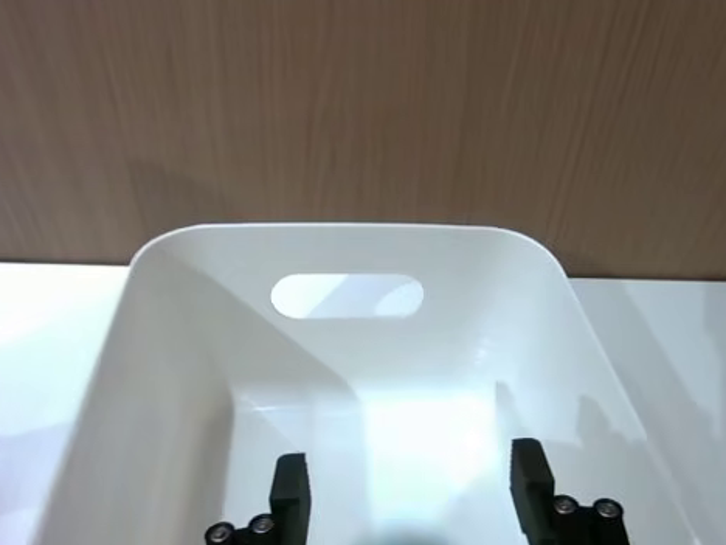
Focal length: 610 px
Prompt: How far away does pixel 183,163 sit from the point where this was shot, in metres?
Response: Approximately 0.398 metres

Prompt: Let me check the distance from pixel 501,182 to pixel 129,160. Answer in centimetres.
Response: Approximately 24.2 centimetres

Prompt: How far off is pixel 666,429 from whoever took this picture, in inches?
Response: Approximately 13.9 inches

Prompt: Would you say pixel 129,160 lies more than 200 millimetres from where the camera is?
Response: Yes

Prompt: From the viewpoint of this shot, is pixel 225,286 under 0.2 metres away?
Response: No

